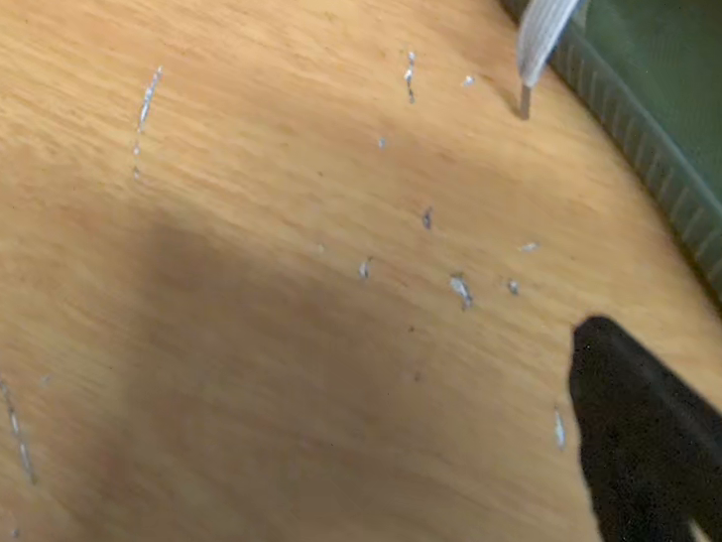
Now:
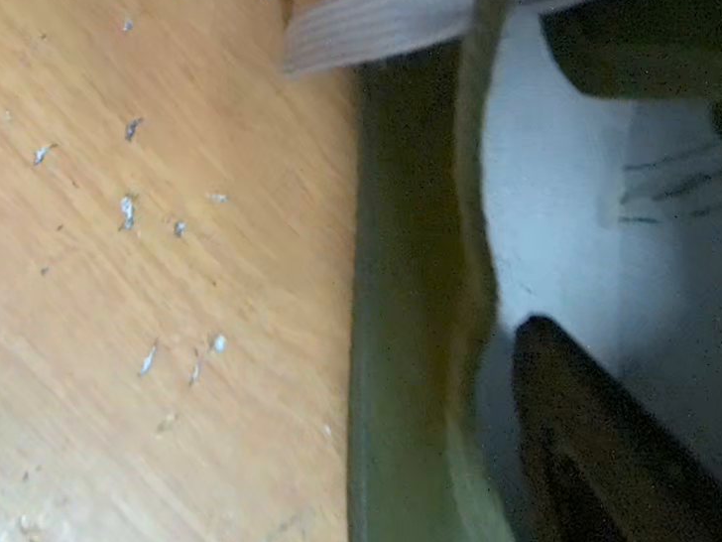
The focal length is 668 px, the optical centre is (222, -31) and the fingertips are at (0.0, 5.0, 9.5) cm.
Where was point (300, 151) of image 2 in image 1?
[569, 182]
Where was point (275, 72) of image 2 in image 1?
[511, 129]
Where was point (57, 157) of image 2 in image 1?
[377, 266]
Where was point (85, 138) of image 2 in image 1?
[394, 241]
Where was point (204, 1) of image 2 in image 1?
[428, 103]
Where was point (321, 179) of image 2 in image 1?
[600, 197]
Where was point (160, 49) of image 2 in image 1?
[414, 148]
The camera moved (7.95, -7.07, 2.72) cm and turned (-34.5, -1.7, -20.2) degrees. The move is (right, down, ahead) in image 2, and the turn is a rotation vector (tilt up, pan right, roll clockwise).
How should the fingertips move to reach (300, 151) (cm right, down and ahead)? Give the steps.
In image 1: (569, 182)
Lens distortion: small
With the camera's turn undone = (569, 182) rotated by (34.5, 1.7, 20.2) degrees = (553, -116)
Parallax in y = -116 - 151 = -267 px
Pixels from centre = -116 - (-31) = -85 px
Depth = (focal length * move down - pixels from centre * move ahead) / parallax = (668 * (-7.07) - (-85) * 2.72) / (-267) = (-4722.76 - (-231.2)) / (-267) = -4491.56 / (-267) = 16.8 cm
Right of the camera: about 2.0 cm
Down from the camera: about 4.3 cm
Offset = (right, down, depth) - fingertips = (2.0, 4.3, 16.8) - (0.0, 5.0, 9.5) = (2.0, -0.7, 7.3) cm
Is that point where the fingertips would close? no
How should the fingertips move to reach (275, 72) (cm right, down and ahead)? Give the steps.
In image 1: (511, 129)
Lens distortion: small
With the camera's turn undone = (511, 129) rotated by (34.5, 1.7, 20.2) degrees = (532, -180)
Parallax in x = 532 - 275 = 257 px
Pixels from centre = 532 - 222 = 310 px
Depth = (focal length * move right - pixels from centre * move ahead) / parallax = (668 * 7.95 - 310 * 2.72) / 257 = (5310.6 - 843.2) / 257 = 4467.4 / 257 = 17.4 cm
Right of the camera: about 1.4 cm
Down from the camera: about 2.5 cm
Offset = (right, down, depth) - fingertips = (1.4, 2.5, 17.4) - (0.0, 5.0, 9.5) = (1.4, -2.5, 7.9) cm
Is that point where the fingertips would close? no
